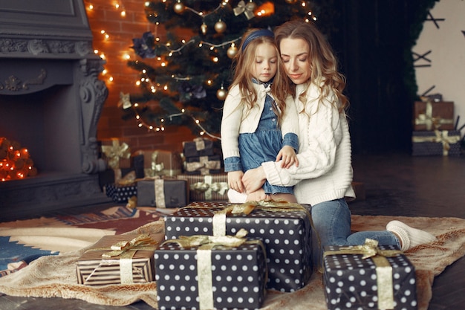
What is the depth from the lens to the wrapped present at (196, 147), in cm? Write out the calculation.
Opposite edges: (182, 148), (213, 146)
Real size across the view ≈ 23.2 cm
Size in the image = √((213 - 182)² + (148 - 146)²) = 31 px
Focal length ≈ 590 px
Distance = focal length · real size / size in the image = 590 · 23.2 / 31 = 441.5 cm
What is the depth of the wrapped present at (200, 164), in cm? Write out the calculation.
Opposite edges: (184, 167), (221, 163)
Real size across the view ≈ 28.6 cm
Size in the image = √((221 - 184)² + (167 - 163)²) = 37 px
Distance = focal length · real size / size in the image = 590 · 28.6 / 37 = 456.1 cm
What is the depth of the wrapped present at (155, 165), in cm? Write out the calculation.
Opposite edges: (133, 155), (180, 155)
Real size across the view ≈ 36.9 cm
Size in the image = 180 - 133 = 47 px
Distance = focal length · real size / size in the image = 590 · 36.9 / 47 = 463.2 cm
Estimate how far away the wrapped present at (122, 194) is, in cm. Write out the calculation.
Opposite edges: (104, 191), (137, 190)
Real size across the view ≈ 25.0 cm
Size in the image = √((137 - 104)² + (191 - 190)²) = 33 px
Distance = focal length · real size / size in the image = 590 · 25.0 / 33 = 447.0 cm
